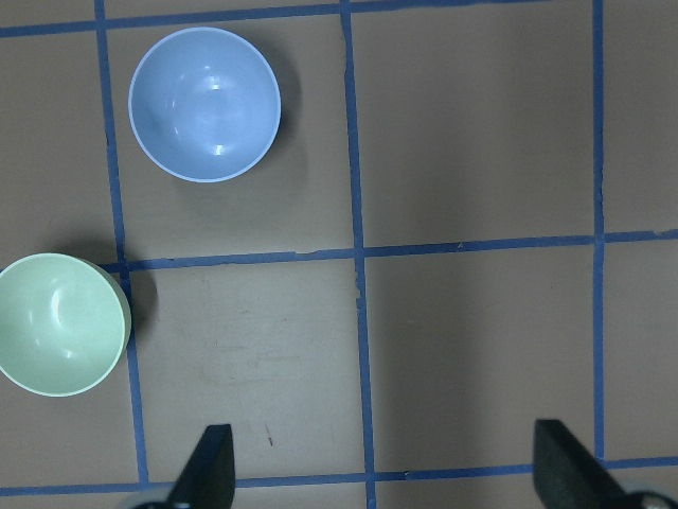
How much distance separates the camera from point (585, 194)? 49.0 cm or so.
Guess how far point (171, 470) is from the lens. I'd say 52.6 cm.
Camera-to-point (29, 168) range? Looks like 49.8 cm.
